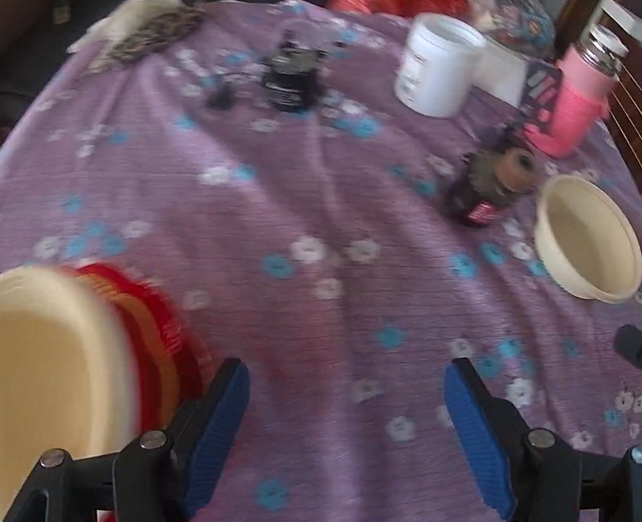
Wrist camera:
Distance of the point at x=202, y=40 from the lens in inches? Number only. 17.7
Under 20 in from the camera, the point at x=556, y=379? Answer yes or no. yes
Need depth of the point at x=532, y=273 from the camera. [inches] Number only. 12.4
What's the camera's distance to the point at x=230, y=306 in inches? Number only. 10.9
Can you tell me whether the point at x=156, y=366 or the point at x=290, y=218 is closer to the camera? point at x=156, y=366
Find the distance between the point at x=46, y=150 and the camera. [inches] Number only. 13.0
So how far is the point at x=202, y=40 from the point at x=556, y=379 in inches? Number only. 23.5
